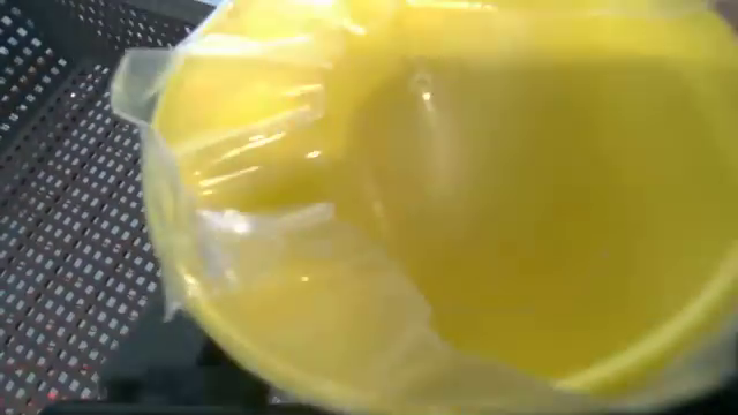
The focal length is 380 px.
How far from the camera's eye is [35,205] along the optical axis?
11.55 inches

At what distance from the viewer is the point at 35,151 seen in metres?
0.311

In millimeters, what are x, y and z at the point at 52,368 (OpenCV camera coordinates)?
(-214, 106, 250)

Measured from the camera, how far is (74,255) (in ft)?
0.905

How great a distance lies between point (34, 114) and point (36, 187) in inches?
2.90

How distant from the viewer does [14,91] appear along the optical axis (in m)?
0.313

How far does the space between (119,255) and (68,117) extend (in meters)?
0.148

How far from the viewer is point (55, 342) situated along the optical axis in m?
0.254

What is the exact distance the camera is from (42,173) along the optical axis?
306 millimetres

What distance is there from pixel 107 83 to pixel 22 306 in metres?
0.193

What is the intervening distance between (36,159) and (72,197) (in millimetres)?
56

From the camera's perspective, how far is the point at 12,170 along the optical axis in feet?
1.004

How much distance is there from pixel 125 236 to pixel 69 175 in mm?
79

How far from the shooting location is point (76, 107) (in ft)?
1.069

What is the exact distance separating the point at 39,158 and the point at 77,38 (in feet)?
0.358

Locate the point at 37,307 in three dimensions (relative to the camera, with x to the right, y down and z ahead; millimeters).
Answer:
(-237, 68, 265)

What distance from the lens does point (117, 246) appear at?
0.277 meters

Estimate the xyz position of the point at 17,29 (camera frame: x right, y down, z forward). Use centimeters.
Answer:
(-28.8, -15.0, 30.5)
